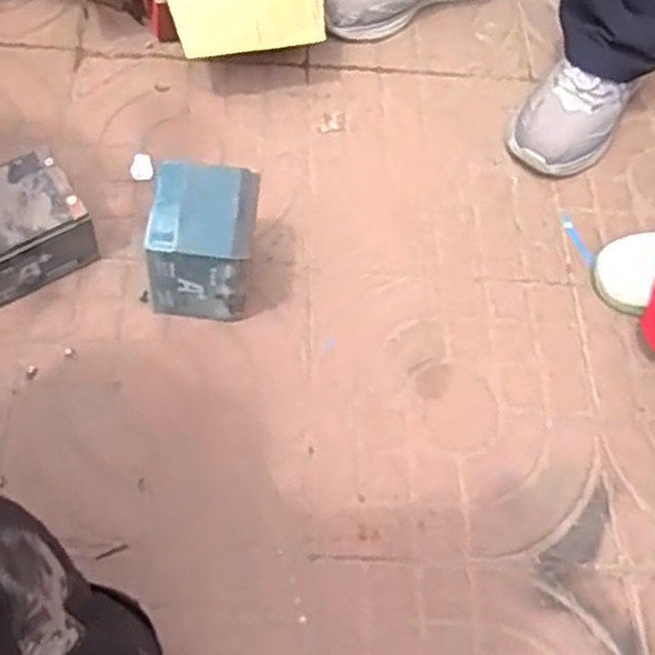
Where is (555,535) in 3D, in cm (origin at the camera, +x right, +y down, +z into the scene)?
(21.6, 19.4, 84.5)

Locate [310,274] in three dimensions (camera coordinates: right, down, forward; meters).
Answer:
(-0.021, -0.061, 0.914)

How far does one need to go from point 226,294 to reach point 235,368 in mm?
92

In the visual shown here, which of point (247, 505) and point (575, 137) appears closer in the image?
point (247, 505)

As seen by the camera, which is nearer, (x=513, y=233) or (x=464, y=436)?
(x=464, y=436)

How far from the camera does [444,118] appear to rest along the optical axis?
1019 millimetres

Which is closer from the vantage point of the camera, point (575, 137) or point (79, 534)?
point (79, 534)

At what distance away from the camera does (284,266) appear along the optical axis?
2.986ft

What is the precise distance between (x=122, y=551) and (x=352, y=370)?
0.289 metres

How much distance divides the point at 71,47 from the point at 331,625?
738mm

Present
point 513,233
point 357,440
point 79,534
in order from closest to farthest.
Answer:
point 79,534
point 357,440
point 513,233

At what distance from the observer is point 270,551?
2.602 ft

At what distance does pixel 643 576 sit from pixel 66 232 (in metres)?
0.645

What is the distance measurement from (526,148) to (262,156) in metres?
0.319

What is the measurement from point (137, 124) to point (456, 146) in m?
0.396

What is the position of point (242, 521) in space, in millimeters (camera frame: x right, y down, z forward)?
(-83, 179, 801)

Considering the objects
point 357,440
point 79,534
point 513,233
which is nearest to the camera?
point 79,534

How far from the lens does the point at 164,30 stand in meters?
1.003

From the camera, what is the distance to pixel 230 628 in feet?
2.506

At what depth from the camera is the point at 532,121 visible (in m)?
0.986

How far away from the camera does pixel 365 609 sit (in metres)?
0.784

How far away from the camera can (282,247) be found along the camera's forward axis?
918mm

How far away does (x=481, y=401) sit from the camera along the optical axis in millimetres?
886
